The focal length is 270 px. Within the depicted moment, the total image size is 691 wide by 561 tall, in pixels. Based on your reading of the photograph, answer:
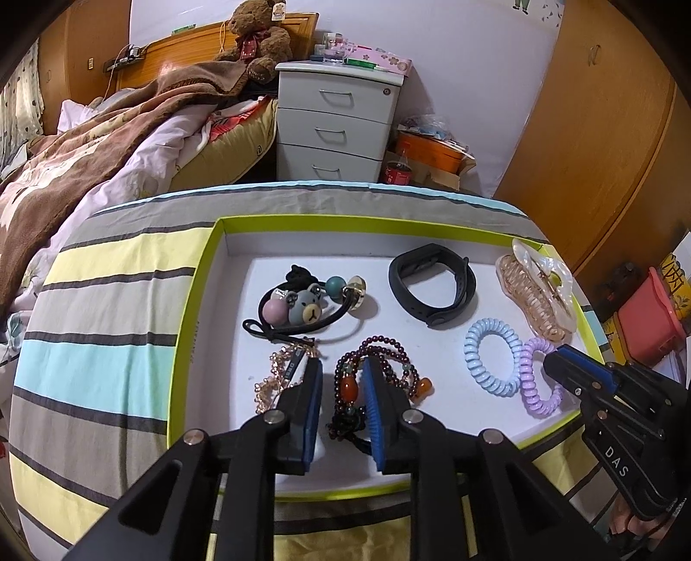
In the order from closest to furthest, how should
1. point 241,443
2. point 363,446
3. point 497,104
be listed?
point 241,443, point 363,446, point 497,104

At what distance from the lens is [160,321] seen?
0.452ft

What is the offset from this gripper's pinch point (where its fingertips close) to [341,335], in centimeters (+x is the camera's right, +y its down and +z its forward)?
(0.0, -1.3, 2.0)

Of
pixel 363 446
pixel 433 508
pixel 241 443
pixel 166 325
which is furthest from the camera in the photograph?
pixel 166 325

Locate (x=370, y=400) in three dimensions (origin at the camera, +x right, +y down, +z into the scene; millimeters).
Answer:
(11, 38, 92)

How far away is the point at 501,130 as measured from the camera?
92.8cm

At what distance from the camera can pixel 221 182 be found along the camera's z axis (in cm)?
65.1

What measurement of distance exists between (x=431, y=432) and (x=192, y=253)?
0.187 metres

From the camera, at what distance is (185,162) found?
49.7 cm

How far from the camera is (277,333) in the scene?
0.138m

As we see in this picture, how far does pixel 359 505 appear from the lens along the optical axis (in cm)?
9.8

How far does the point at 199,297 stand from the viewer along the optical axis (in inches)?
4.95

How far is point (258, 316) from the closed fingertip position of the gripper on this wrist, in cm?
5.4

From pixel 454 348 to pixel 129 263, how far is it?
9.71 inches

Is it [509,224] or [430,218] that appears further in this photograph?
[509,224]

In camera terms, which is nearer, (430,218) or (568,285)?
(568,285)

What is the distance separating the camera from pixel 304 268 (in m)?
0.161

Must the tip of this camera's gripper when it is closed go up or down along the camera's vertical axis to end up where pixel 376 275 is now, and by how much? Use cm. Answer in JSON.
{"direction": "up", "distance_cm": 4.9}

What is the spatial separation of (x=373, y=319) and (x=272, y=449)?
108mm

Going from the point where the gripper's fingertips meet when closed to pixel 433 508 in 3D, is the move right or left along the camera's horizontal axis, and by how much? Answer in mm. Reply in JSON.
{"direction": "right", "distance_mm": 20}

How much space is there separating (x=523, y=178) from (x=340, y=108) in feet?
2.684

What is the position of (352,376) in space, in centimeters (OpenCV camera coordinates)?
(0.5, 3.7, 12.0)

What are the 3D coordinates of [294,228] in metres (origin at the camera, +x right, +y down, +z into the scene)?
(-0.031, -0.045, 0.168)

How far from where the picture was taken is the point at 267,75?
63.9 centimetres

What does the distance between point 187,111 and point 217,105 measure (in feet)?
0.564

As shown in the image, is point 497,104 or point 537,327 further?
point 497,104

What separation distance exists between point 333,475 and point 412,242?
159 mm
